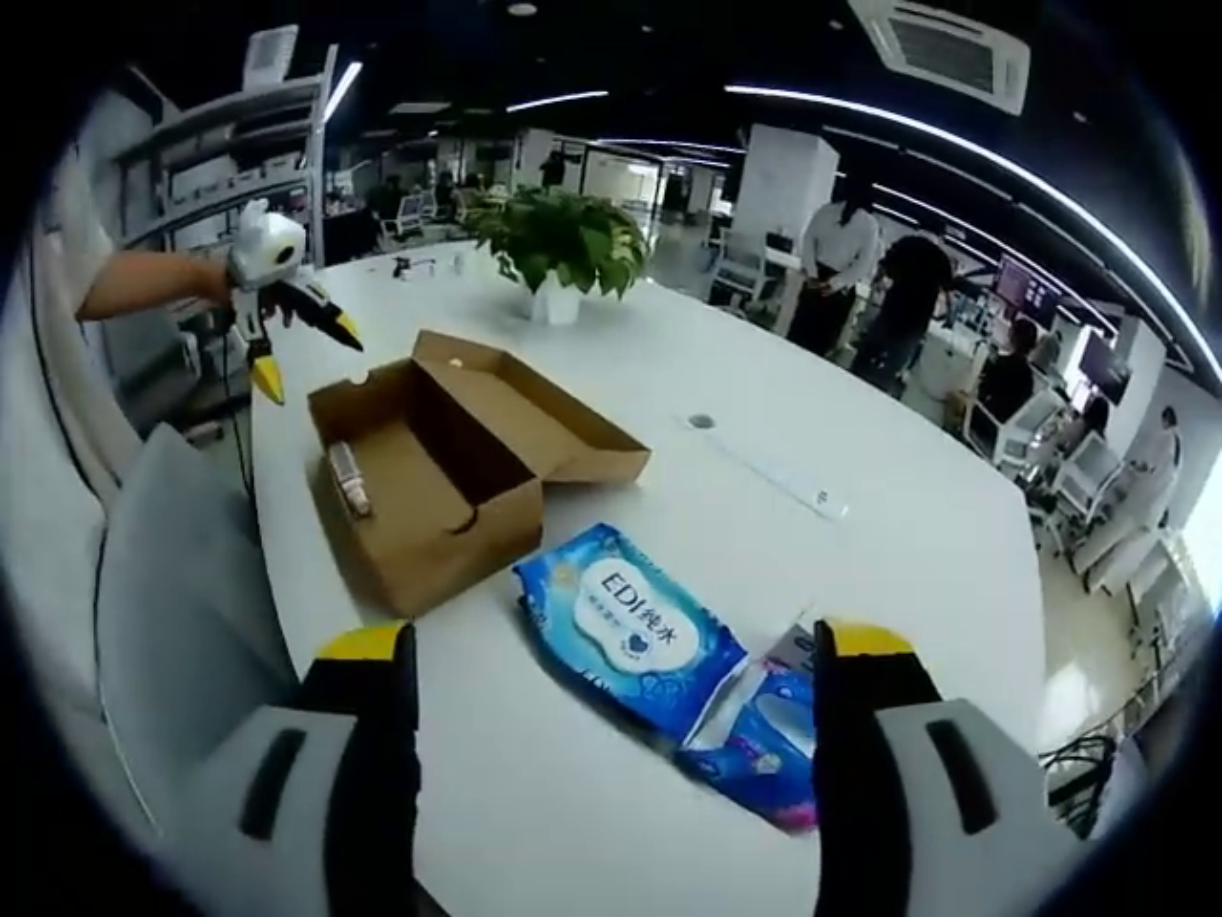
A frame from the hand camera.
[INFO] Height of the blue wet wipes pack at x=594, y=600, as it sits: 4.5cm.
